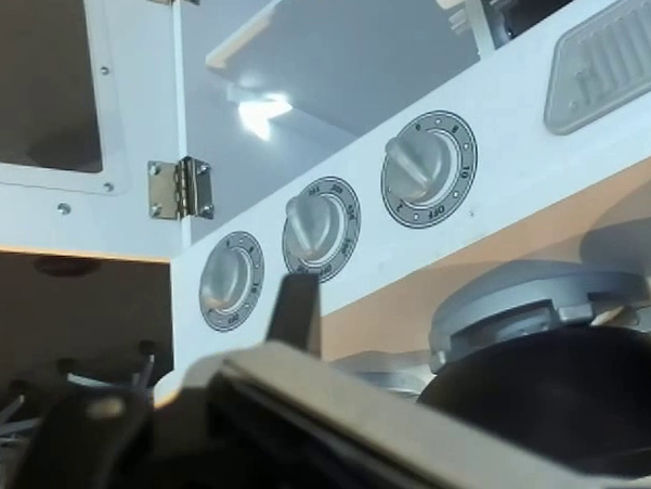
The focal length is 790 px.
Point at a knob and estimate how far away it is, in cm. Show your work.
Position in the image: (419, 157)
Opposite edges: (412, 204), (422, 131)
Size in pixels = sqrt((422 - 412)^2 + (204 - 131)^2) = 74 px
True size: about 3.6 cm
Depth = focal length * true size / size in pixels = 790 * 3.6 / 74 = 38.4 cm
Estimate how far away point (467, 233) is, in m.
0.358
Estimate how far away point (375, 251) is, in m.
0.395
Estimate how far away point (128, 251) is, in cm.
51.1
